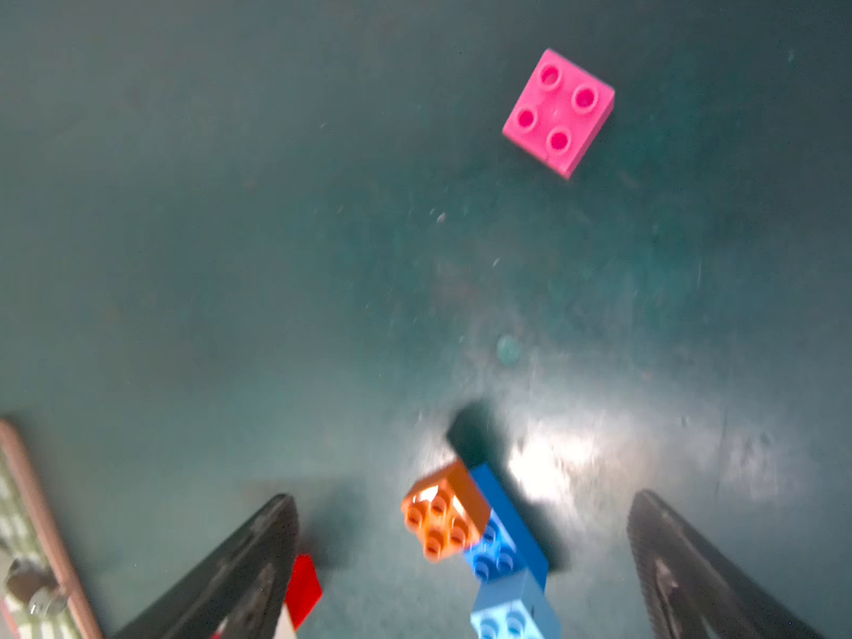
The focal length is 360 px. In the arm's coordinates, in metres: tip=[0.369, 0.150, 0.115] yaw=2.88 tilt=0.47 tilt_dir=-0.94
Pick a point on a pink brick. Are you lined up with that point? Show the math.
Pink brick: at (558, 111)
Going straight down, the gripper lands at: (524, 385)
Offset right in the image ≈ 0.013 m
Offset up in the image ≈ 0.118 m
Image right, in the arm's axes = (cos(yaw), sin(yaw)) = (cos(2.88), sin(2.88)) = (-0.966, 0.259)
Image up, in the arm's axes = (-sin(yaw), cos(yaw)) = (-0.259, -0.966)
Move = offset right × image right + offset up × image up = 0.013 × (-0.966, 0.259) + 0.118 × (-0.259, -0.966) = (-0.043, -0.111) m
Target = tip + move = (0.369, 0.150) + (-0.043, -0.111) = (0.326, 0.039) m
Length of the move = √((-0.043)² + (-0.111)²) = 0.119 m
Lined up (within 0.02 m)? 0.119 ≥ 0.02, so no
